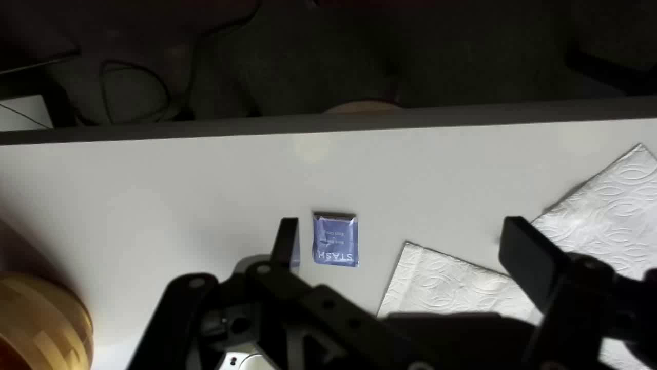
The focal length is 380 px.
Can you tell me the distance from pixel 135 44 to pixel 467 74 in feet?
3.719

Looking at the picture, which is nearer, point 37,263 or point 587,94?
point 37,263

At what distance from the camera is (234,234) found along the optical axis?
546 millimetres

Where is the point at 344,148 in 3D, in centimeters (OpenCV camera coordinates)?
(1.5, -4.6, 45.3)

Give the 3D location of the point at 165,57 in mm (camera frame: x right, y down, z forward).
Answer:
(-586, -457, 1331)

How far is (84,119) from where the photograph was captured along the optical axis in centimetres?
151.9

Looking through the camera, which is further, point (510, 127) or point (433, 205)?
point (433, 205)

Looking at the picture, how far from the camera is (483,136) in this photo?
0.408 metres

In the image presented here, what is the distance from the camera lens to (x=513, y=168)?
0.415 m

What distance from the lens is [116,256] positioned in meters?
0.621

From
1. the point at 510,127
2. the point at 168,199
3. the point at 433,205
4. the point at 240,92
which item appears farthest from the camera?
the point at 240,92

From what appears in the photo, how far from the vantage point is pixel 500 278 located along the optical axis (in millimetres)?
472

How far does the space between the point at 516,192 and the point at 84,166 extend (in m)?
0.593

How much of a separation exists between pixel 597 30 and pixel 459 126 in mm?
933

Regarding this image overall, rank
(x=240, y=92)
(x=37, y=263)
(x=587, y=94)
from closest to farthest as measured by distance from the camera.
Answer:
(x=37, y=263) → (x=587, y=94) → (x=240, y=92)

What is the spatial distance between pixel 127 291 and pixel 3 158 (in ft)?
0.929

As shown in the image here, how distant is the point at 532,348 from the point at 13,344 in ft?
2.216

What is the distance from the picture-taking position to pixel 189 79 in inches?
52.98

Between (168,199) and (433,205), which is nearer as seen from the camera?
(433,205)

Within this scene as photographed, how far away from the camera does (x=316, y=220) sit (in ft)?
1.637

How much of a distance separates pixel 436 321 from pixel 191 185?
49.0cm

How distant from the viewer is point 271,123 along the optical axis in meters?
0.483

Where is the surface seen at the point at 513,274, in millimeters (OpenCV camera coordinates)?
(73, 35, 151)
